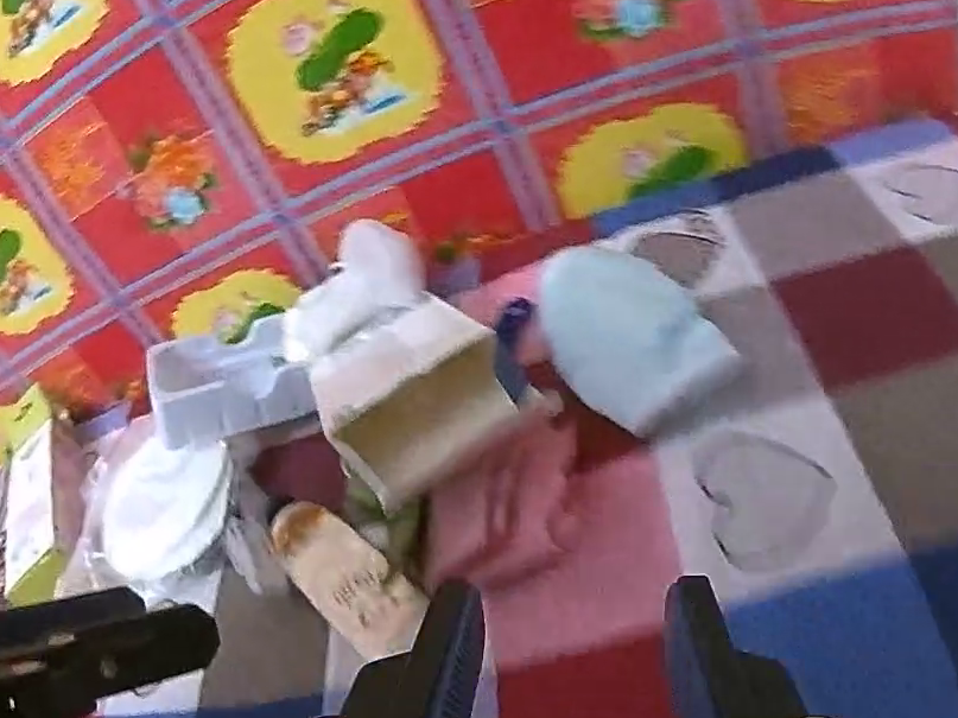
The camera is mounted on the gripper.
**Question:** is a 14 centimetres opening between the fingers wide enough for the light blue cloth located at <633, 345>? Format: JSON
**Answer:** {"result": true}

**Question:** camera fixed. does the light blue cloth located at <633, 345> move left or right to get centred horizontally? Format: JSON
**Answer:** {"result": "left"}

